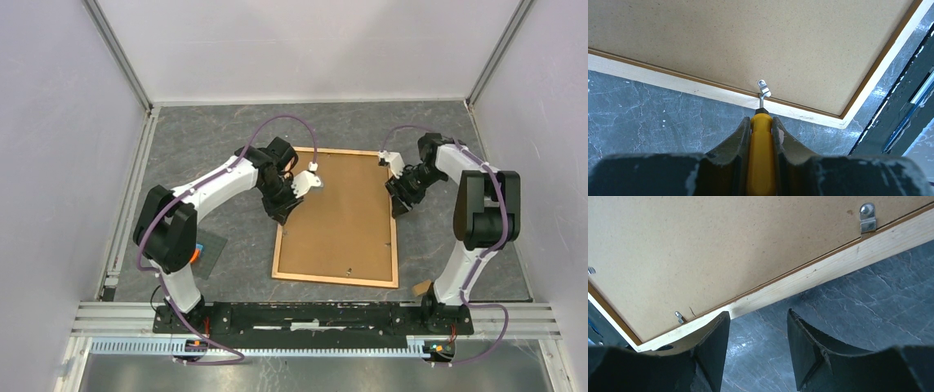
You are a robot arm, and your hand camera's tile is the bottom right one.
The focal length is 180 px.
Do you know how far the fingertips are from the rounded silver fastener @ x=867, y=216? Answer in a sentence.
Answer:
The separation between the fingertips and the rounded silver fastener @ x=867, y=216 measures 10.2 centimeters.
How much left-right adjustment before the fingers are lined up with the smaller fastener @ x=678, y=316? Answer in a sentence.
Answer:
The side offset from the fingertips to the smaller fastener @ x=678, y=316 works out to 9.8 centimeters left.
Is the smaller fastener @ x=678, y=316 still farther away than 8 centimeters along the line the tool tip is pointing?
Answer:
No
